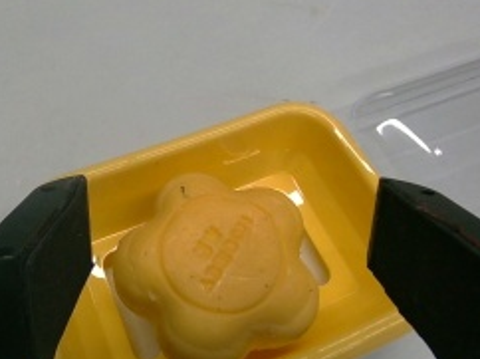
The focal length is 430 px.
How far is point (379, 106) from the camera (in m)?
0.218
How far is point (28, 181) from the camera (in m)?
0.192
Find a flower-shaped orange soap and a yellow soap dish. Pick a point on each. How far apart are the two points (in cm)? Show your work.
Flower-shaped orange soap: at (219, 276), depth: about 12.6 cm
Yellow soap dish: at (322, 151), depth: about 17.2 cm
Difference across the image: about 6.0 cm
Depth difference = 17.2 - 12.6 = 4.6 cm
Total distance = sqrt(difference across the image^2 + depth difference^2) = sqrt(6.0^2 + 4.6^2) = 7.6 cm
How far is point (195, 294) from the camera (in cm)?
12.3
